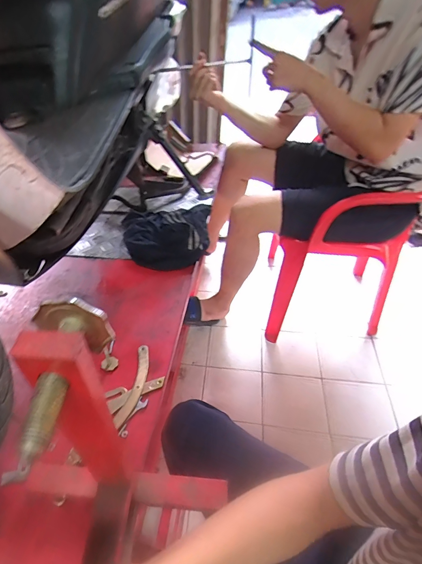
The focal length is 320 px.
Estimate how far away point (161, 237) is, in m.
0.850
